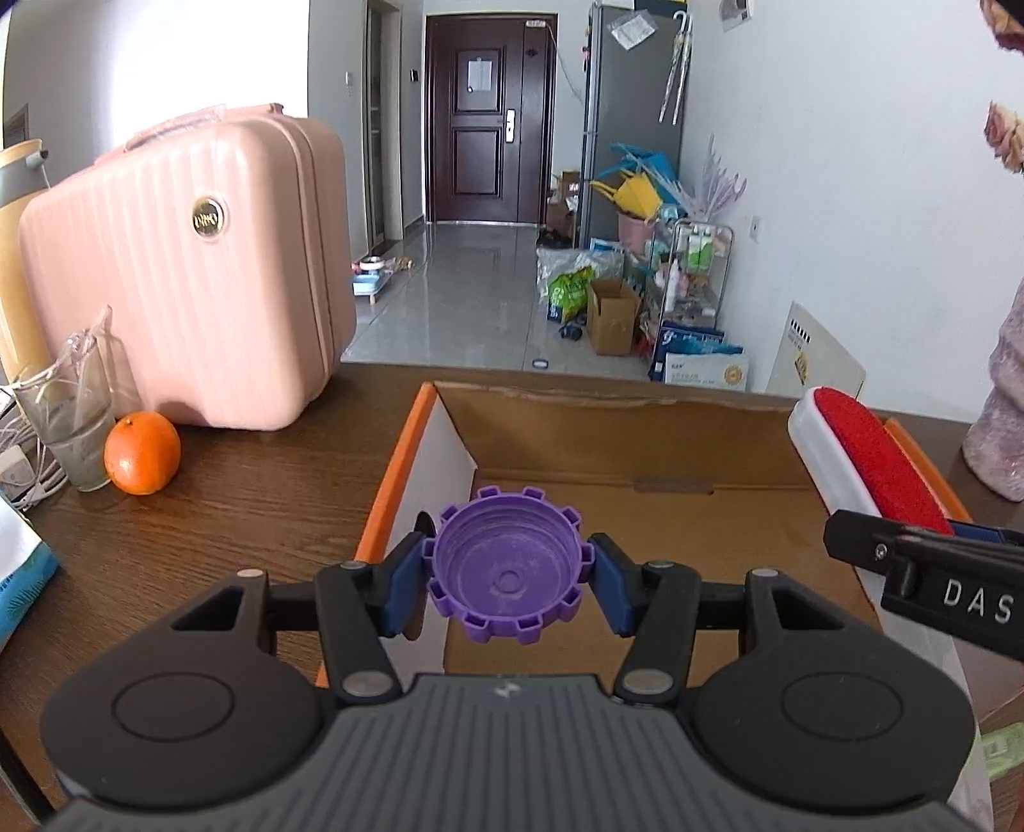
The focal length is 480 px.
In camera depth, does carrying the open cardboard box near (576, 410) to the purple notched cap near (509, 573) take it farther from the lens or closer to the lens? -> closer
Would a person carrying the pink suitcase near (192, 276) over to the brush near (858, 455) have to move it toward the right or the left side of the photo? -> right
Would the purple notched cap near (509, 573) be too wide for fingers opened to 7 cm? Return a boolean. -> false
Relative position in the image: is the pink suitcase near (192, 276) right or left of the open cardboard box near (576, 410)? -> left
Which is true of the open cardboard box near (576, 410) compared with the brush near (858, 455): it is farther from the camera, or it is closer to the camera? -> farther
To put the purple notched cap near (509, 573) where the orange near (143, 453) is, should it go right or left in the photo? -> left
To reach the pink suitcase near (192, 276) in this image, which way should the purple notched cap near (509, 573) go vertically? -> up
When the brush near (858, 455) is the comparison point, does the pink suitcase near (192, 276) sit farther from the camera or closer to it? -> farther
